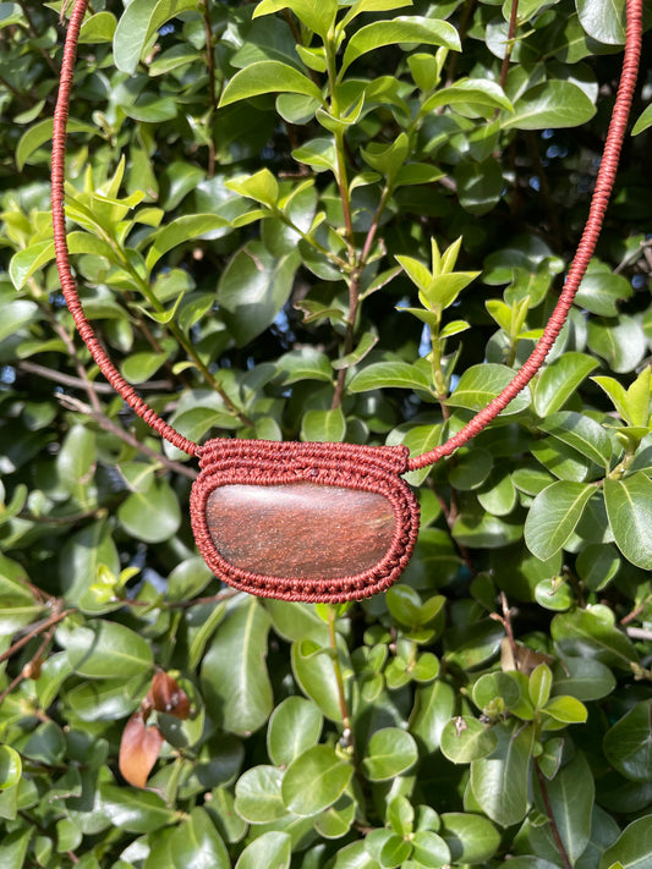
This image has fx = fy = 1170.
Q1. Next: the green leaf located at (239, 671) or the pendant located at (303, 517), which is closer to the camera?
A1. The pendant

Q2. The reddish leaf located at (138, 751) — depth? Roughly is fine. Spell it out.
A2. Thirty-seven centimetres

Q3. How broad is the green leaf located at (239, 671)? Roughly is fine. Spell it out.
A3. Two centimetres

Q4. Actual length of the oval polished stone located at (299, 528), please. Roughly is fine. Spell it out.
A4. Five centimetres

Q5. What's the span of the green leaf located at (239, 671) along its longest direction? Roughly is fine. Spell it out.
A5. Four centimetres

Q6. Estimate the actual length of the pendant located at (303, 517). Roughly is fine. Spell it out.
A6. Six centimetres

